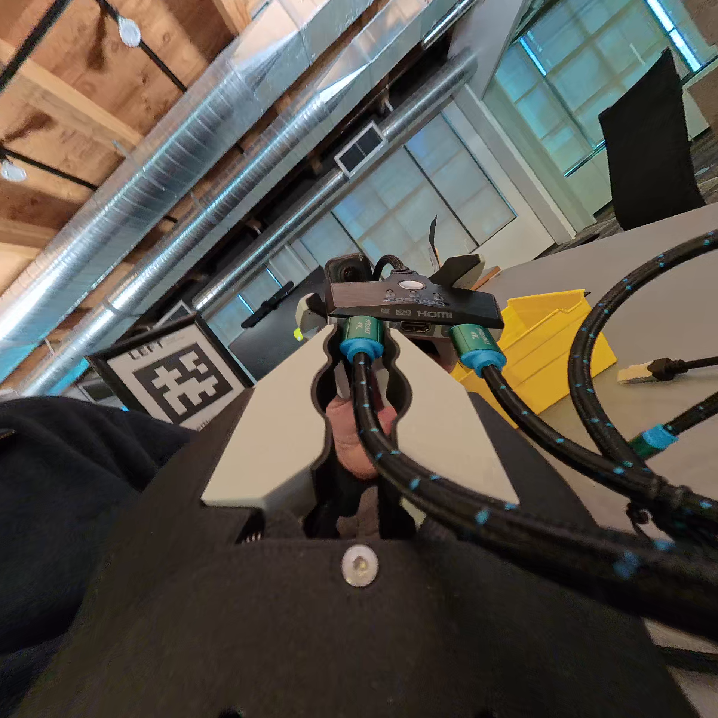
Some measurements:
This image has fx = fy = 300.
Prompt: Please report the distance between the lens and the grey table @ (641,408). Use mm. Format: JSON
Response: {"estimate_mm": 291}

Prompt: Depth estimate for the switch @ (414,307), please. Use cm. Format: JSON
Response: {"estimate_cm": 15.5}

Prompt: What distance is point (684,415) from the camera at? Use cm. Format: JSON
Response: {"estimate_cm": 19.1}

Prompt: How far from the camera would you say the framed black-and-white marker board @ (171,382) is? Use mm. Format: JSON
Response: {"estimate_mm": 685}

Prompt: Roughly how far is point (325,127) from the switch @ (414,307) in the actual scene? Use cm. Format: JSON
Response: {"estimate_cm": 375.0}

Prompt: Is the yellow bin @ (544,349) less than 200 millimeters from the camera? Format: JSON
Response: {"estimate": false}

